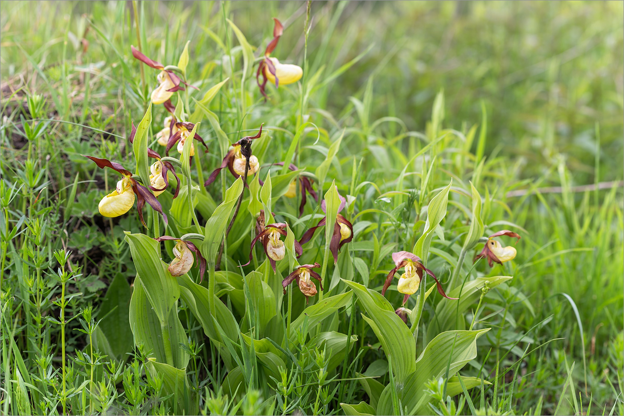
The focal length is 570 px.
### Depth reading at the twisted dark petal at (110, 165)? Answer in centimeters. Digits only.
49.7

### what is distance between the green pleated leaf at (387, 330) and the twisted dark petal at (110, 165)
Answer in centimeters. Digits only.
29.1

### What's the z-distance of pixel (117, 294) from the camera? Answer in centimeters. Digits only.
65.1

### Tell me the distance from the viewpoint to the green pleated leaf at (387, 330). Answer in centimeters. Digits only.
53.4

